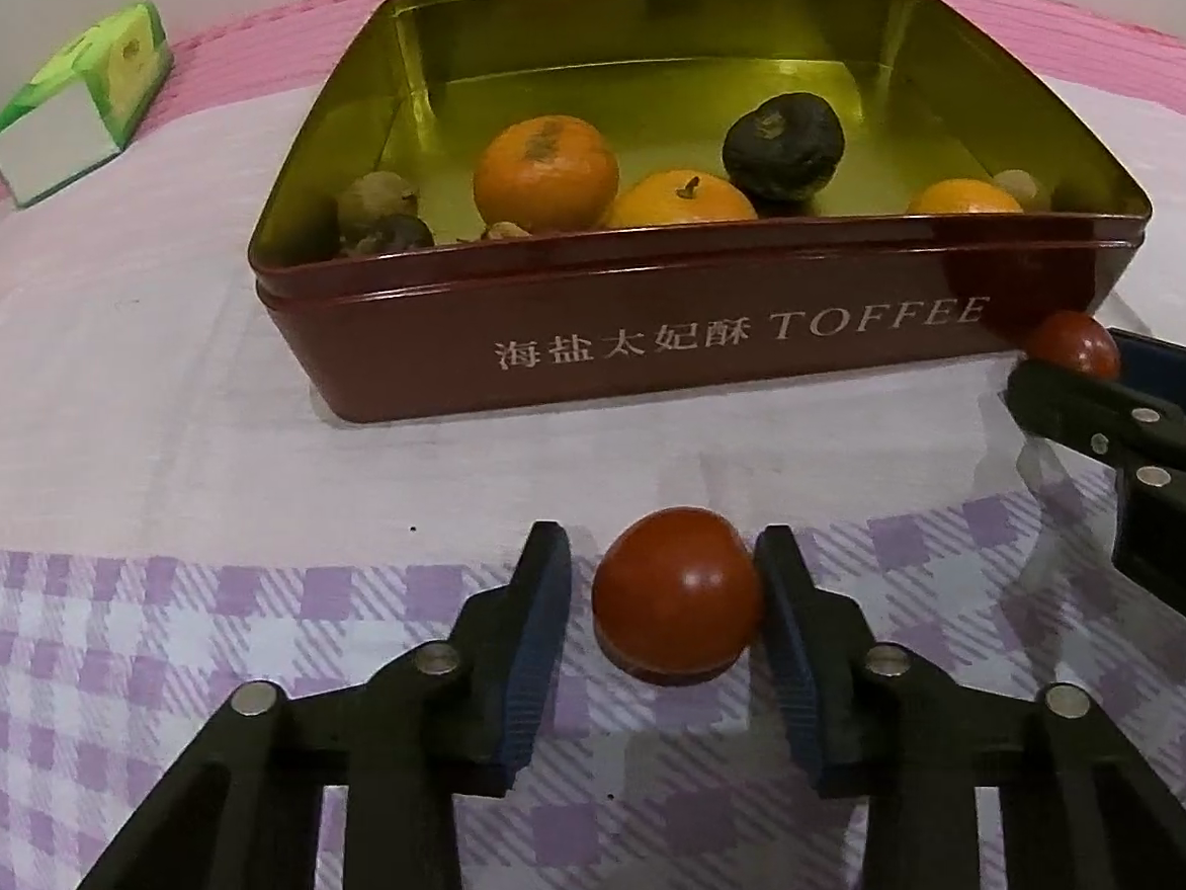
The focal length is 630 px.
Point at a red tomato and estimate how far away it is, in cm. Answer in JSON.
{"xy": [675, 586], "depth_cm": 9.8}
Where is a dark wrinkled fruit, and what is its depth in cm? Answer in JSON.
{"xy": [782, 152], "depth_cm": 17.6}
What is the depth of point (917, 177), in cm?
21.0
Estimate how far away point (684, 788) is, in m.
0.098
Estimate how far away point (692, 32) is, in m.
0.242
